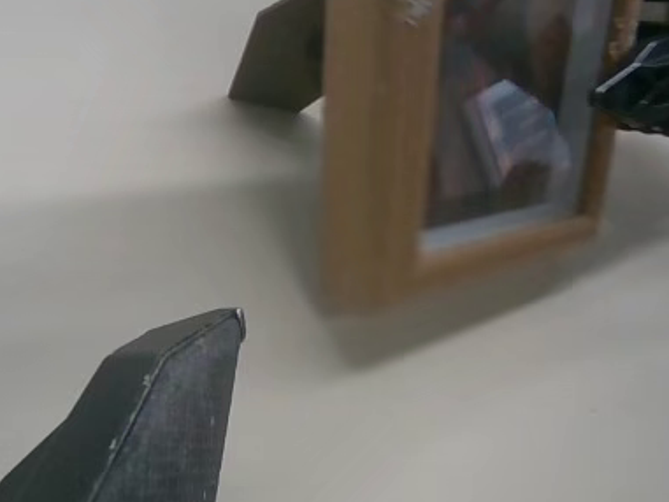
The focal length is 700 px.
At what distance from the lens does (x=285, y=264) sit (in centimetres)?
21.6

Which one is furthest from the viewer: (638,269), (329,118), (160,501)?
(638,269)

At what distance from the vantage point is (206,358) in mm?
86

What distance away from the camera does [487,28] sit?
191 mm

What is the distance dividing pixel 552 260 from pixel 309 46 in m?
0.120

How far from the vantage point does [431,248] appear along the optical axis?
0.197m

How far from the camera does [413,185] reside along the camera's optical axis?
18.2 centimetres

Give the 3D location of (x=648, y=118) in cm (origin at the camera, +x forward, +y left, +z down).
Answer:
(24.3, -11.4, -4.8)

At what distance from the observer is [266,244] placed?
0.716 feet

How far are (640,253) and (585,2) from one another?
118 mm

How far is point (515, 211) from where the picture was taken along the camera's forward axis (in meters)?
0.223

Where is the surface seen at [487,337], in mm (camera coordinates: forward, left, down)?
(226, -51, 29)

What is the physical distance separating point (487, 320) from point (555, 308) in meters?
0.033

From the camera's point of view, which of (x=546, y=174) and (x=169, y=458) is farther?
(x=546, y=174)

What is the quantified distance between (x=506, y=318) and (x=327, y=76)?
11.0 centimetres

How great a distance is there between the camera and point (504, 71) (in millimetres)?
202

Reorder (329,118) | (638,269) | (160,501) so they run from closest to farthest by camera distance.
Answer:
(160,501)
(329,118)
(638,269)

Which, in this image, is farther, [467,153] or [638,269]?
[638,269]

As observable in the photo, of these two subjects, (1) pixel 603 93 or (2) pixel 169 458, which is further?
(1) pixel 603 93

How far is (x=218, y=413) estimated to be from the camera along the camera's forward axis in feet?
0.297

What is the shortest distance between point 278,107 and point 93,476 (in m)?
0.213

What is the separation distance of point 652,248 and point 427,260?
0.148 meters

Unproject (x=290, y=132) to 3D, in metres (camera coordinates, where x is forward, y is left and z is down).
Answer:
(0.254, 0.015, -0.042)
